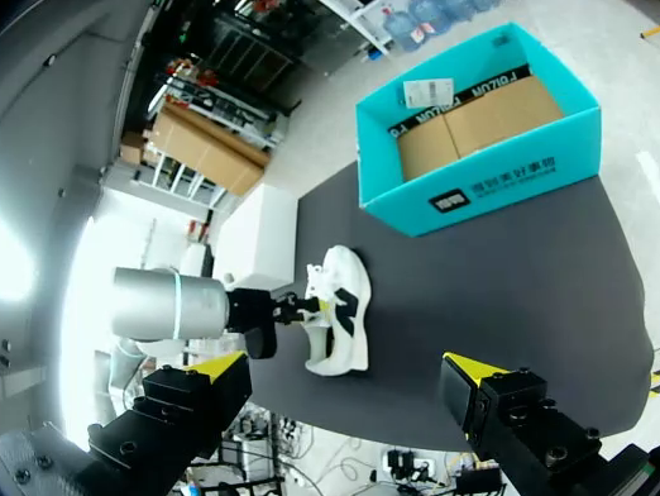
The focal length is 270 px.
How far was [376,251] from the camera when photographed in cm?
58.8

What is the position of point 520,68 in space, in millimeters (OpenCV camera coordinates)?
(390, -389, 361)

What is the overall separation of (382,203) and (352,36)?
355.0 centimetres

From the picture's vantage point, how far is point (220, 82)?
9.443ft

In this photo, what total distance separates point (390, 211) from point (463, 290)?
0.604ft

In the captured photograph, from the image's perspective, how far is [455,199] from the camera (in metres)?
0.385

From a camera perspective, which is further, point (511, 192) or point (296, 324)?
point (296, 324)

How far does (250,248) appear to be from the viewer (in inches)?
29.78

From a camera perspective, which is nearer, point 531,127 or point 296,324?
point 531,127

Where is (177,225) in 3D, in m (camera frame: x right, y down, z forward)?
(-2.938, -0.455, 4.560)

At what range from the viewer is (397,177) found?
0.549 m

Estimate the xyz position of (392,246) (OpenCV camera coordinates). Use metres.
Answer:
(0.132, -0.005, 0.557)

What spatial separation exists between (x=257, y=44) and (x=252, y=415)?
579.4 cm

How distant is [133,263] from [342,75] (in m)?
4.292

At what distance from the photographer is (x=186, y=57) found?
8.323 feet

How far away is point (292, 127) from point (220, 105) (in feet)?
3.396

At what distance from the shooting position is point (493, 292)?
0.367 m

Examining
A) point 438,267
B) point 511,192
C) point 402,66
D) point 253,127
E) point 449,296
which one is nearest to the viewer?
point 511,192

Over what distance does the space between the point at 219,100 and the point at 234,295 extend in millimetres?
3515

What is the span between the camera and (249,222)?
0.825 m

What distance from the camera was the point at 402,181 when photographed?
1.844 ft

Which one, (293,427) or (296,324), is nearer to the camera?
(296,324)

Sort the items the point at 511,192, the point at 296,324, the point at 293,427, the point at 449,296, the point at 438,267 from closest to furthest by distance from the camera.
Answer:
the point at 511,192 < the point at 449,296 < the point at 438,267 < the point at 296,324 < the point at 293,427
